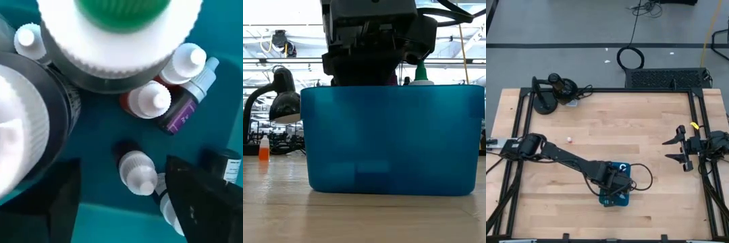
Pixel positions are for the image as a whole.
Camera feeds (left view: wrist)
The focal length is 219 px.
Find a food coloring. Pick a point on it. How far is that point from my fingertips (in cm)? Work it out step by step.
Where the fingertips would meet: at (121, 162), depth ≈ 11.0 cm
Food coloring: at (143, 101), depth ≈ 8.8 cm
Forward = object depth − fingertip depth = 8.8 − 11.0 = -2.2 cm
Right of the fingertips ≈ 0.7 cm
Down from the fingertips ≈ -2.8 cm
Straight-line distance = √(forward² + right² + down²) = √((-2.2)² + 0.7² + (-2.8)²) = 3.6 cm
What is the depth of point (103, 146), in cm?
12.6
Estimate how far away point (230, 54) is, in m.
0.12
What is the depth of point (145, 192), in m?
0.10
